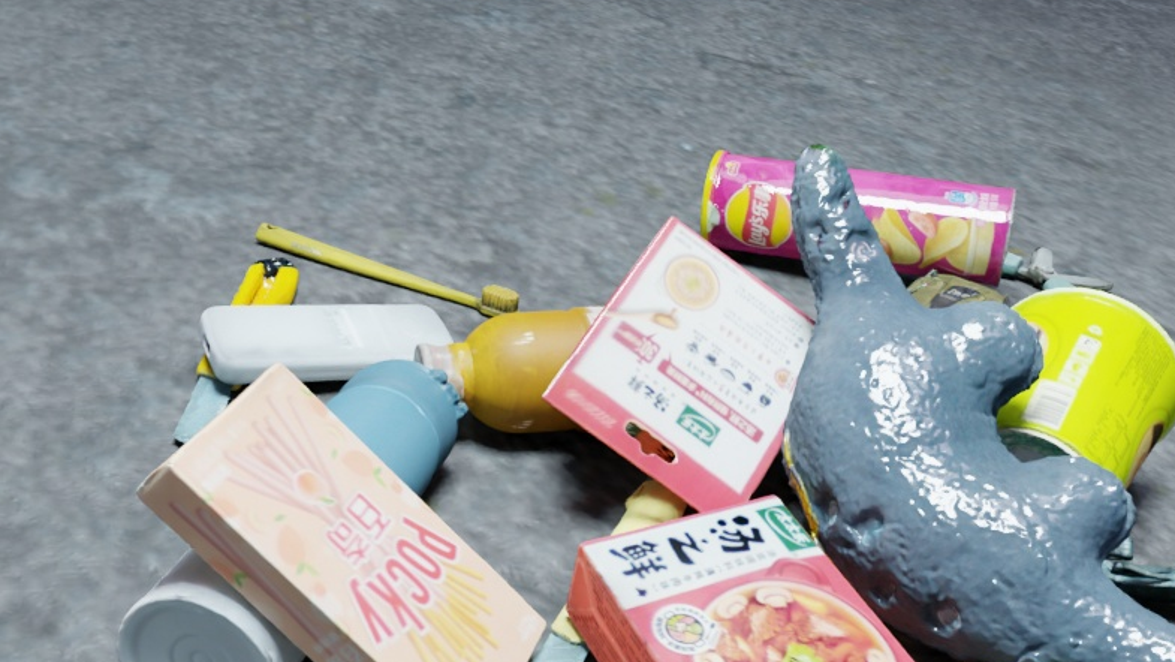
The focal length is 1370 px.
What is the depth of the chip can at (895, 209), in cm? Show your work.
Edges: (702, 199), (1008, 238)
Real size across the line of sight ≈ 21.7 cm
Size in the image = √((1008 - 702)² + (238 - 199)²) = 308 px
Depth = focal length · real size / size in the image = 1370 · 21.7 / 308 = 96.5 cm
